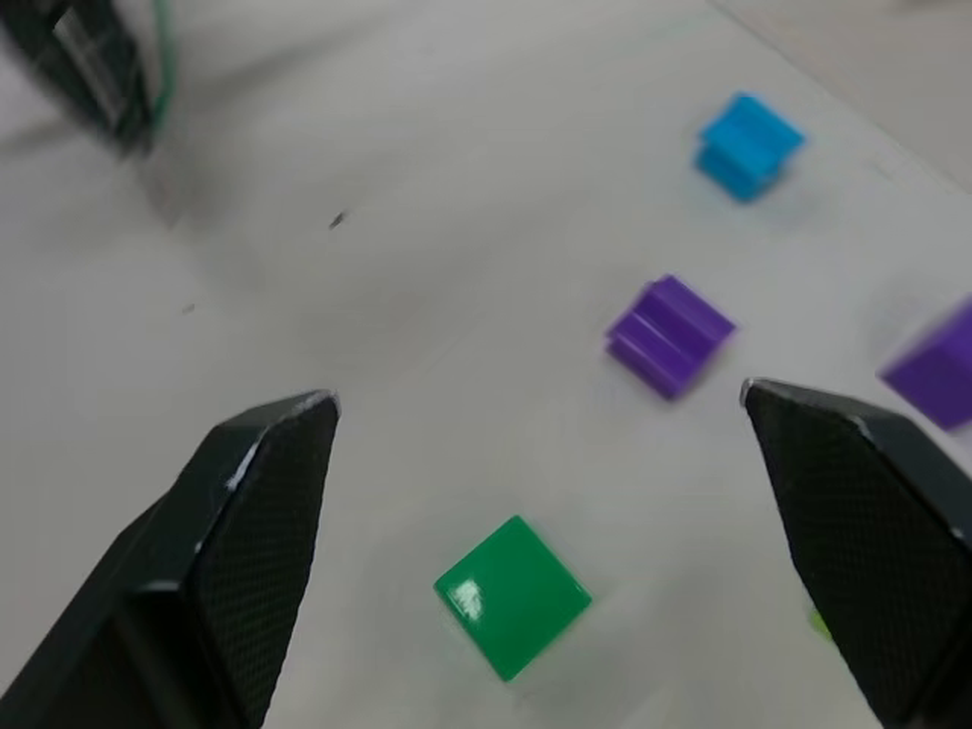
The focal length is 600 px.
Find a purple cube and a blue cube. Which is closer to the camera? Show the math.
Purple cube: pixel (670, 333), depth ≈ 18.8 cm
Blue cube: pixel (747, 145), depth ≈ 23.0 cm
Compare the depths: 18.8 < 23.0
Closer: purple cube
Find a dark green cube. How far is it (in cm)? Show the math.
Position in the image: (511, 593)
Endpoints: (471, 552), (550, 642)
Span in pixels = √((550 − 471)² + (642 − 552)²) = 120 px
Actual span ≈ 3.1 cm
Depth = focal length × actual span / span in pixels = 600 × 3.1 / 120 = 15.5 cm
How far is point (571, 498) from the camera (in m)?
0.18
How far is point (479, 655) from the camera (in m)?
0.16
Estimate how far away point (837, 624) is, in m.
0.08
